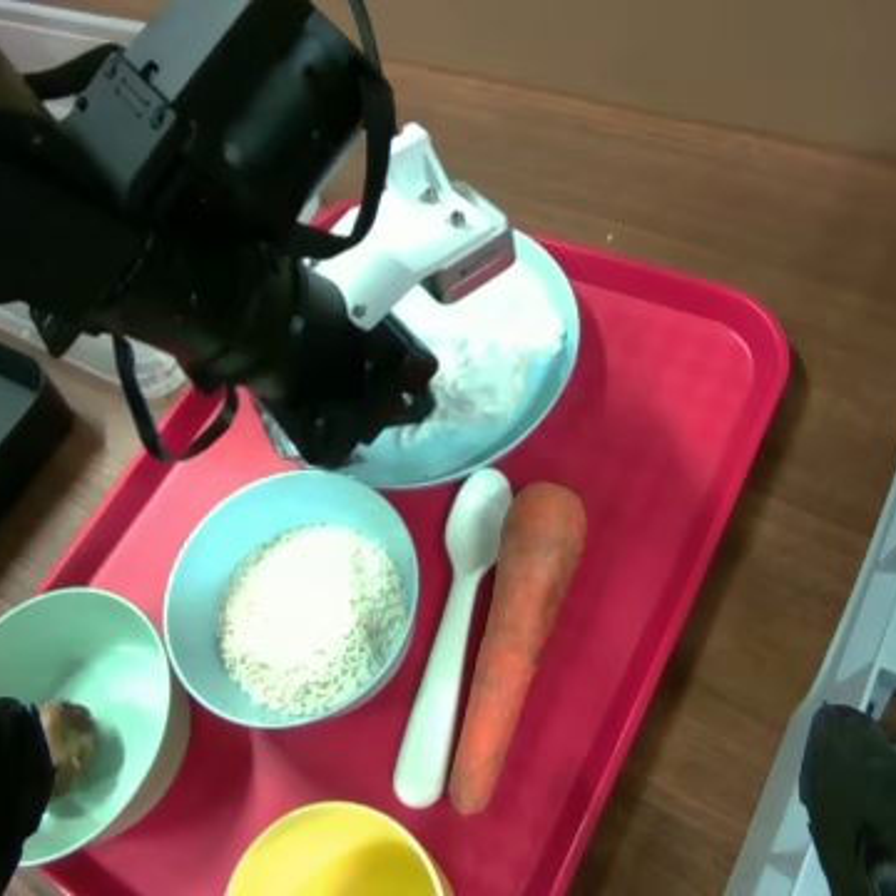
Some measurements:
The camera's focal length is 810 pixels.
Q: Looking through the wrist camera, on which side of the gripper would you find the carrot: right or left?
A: Right
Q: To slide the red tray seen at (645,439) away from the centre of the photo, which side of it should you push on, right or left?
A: Left
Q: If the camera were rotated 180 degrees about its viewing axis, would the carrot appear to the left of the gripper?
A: Yes
